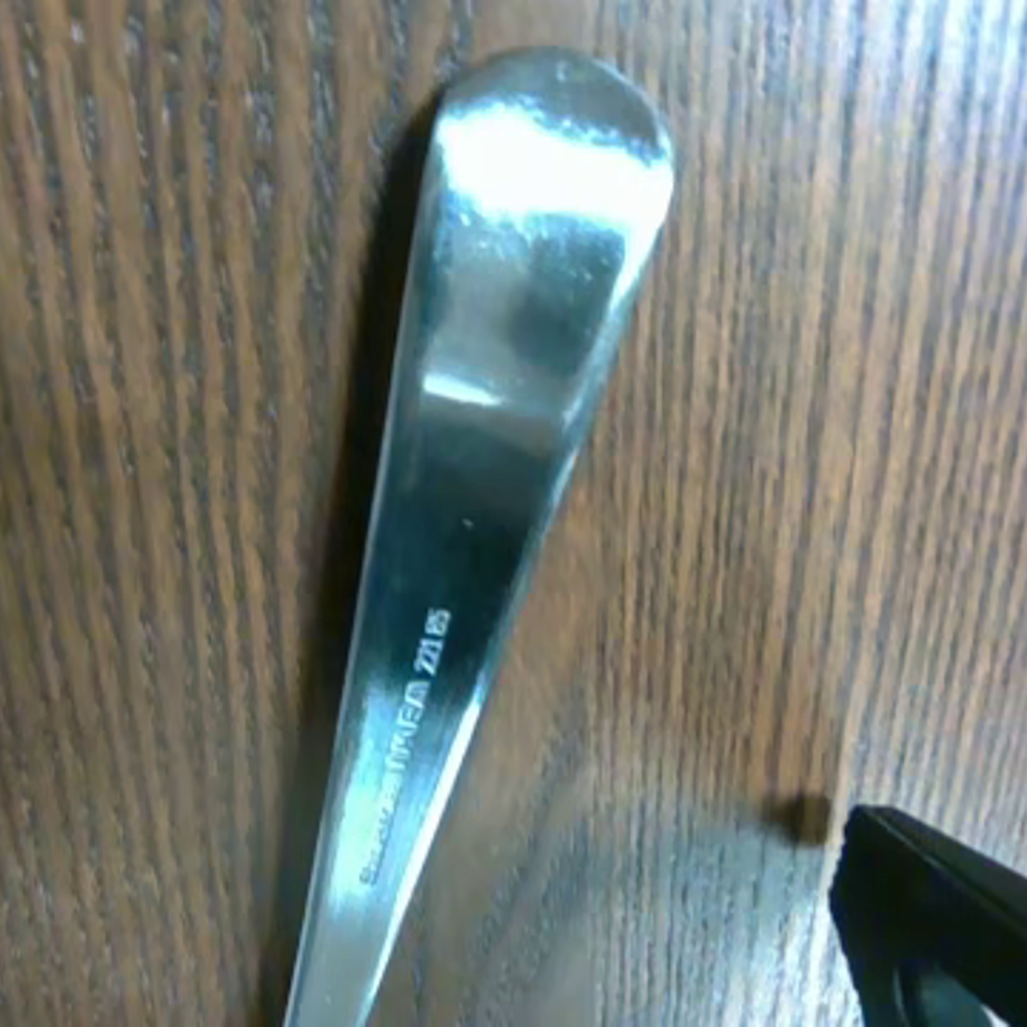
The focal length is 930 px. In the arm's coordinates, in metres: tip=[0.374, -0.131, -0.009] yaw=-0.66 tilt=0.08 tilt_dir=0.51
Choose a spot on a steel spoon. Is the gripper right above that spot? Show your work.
Steel spoon: at (546, 175)
Where the gripper would land: (380, 850)
Error right in the picture ≈ 0.013 m
Error up in the picture ≈ 0.065 m
Picture right, in the arm's axes = (cos(yaw), sin(yaw)) = (cos(-0.66), sin(-0.66)) = (0.790, -0.613)
Picture up, in the arm's axes = (-sin(yaw), cos(yaw)) = (0.613, 0.790)
Move = error right × picture right + error up × picture up = 0.013 × (0.790, -0.613) + 0.065 × (0.613, 0.790) = (0.050, 0.043) m
New position = tip + move = (0.374, -0.131) + (0.050, 0.043) = (0.424, -0.088) m
Distance to move = √(0.050² + 0.043²) = 0.066 m
Lined up (within 0.02 m)? 0.066 ≥ 0.02, so no
